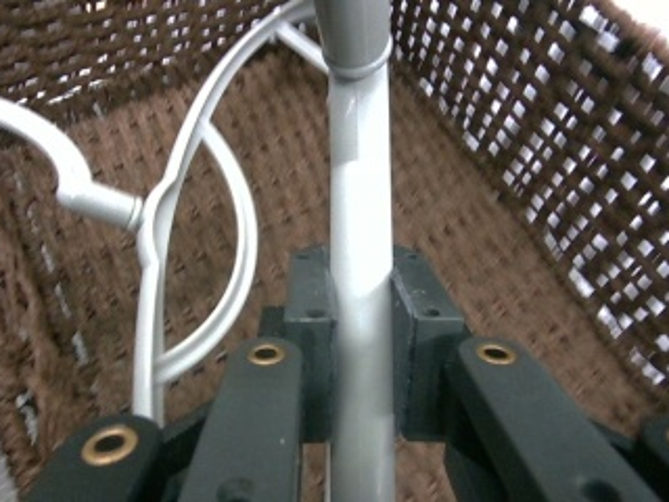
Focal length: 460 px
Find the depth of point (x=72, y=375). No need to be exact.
20 centimetres.
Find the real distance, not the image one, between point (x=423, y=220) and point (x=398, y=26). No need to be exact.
13 centimetres.
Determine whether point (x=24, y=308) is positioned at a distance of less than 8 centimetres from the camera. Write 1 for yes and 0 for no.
0
